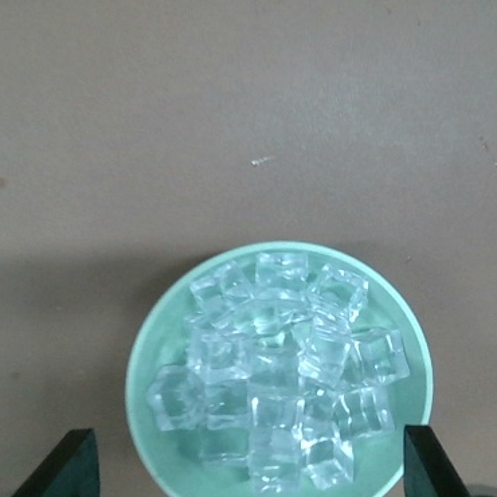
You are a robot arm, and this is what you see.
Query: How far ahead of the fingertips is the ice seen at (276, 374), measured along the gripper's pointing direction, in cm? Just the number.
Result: 8.2
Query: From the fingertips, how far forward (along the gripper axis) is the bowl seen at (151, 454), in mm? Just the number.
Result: 59
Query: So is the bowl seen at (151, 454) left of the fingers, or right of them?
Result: left
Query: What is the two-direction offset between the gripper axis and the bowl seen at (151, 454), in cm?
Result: left by 4.7 / down by 3.8
